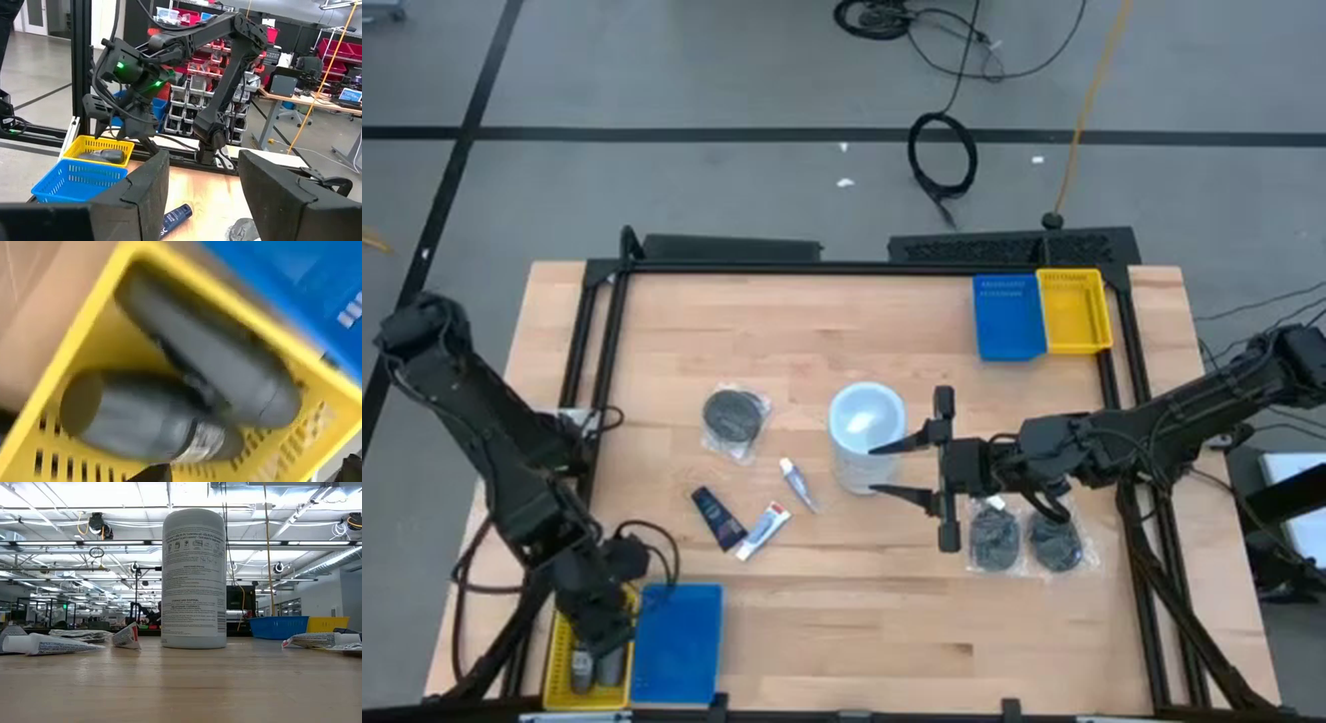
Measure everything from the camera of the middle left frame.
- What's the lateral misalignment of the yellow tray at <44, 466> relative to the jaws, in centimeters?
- Left: 9.0 centimeters
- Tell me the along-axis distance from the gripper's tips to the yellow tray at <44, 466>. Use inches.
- 1.7 inches
